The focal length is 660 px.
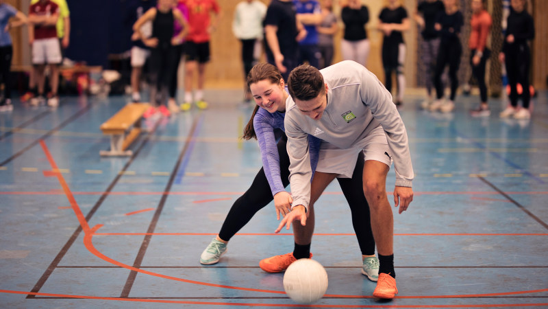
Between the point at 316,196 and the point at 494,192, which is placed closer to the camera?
the point at 316,196

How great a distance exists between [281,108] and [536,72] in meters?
13.2

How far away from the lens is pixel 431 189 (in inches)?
234

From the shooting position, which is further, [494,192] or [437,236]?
[494,192]

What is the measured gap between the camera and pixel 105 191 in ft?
19.1

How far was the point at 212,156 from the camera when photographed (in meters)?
7.48

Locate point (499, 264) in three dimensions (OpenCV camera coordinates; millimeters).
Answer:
(1350, 655, 3947)

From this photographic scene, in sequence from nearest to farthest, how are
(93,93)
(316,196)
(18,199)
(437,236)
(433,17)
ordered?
1. (316,196)
2. (437,236)
3. (18,199)
4. (433,17)
5. (93,93)

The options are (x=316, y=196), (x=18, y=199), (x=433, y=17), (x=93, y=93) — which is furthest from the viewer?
(x=93, y=93)

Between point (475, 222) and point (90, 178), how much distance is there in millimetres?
3575

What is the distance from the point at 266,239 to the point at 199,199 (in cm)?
124

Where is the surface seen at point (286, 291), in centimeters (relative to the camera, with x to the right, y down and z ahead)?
(6, 69, 332)

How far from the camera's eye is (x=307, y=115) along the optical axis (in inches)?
131

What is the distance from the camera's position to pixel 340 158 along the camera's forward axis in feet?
12.0

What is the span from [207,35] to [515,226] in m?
7.79

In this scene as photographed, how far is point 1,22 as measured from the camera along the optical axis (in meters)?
10.8

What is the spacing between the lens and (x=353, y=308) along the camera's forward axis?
332 centimetres

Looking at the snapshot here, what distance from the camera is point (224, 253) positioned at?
416 centimetres

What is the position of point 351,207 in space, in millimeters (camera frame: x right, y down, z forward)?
(447, 301, 3785)

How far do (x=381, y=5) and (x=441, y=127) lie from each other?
6.87m

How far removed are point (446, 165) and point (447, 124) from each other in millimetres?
3014

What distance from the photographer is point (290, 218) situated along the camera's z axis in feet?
11.0

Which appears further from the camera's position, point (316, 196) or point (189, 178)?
point (189, 178)
